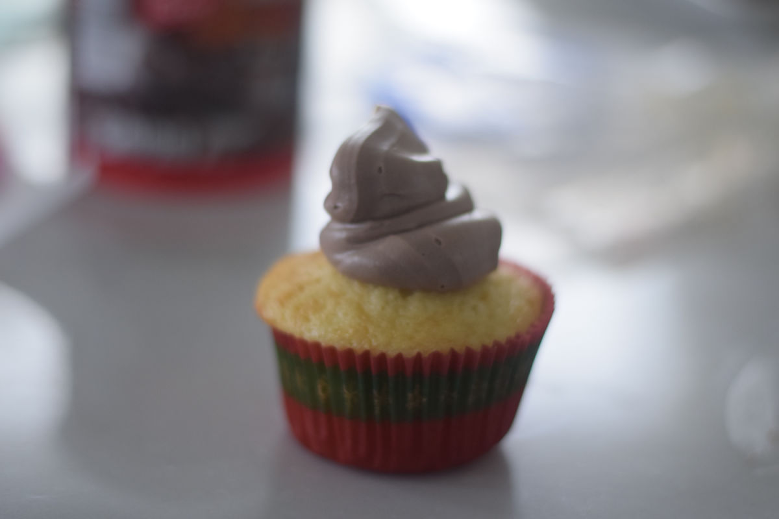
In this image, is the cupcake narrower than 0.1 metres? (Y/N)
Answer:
Y.
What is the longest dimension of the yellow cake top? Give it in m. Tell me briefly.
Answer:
0.062 metres or so.
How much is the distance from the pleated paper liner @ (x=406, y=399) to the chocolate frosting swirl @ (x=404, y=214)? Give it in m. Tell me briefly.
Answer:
About 0.041 metres.
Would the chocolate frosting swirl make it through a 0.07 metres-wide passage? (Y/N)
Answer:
Y.
